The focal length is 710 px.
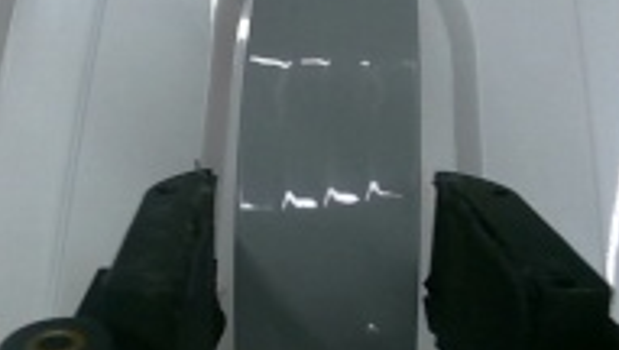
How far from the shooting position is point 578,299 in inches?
2.93

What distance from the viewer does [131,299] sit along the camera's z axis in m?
0.07

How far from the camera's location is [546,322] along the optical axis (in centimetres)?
7.5

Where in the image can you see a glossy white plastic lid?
(614, 4)

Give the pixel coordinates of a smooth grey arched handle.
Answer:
(328, 199)

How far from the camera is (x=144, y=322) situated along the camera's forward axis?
0.07m
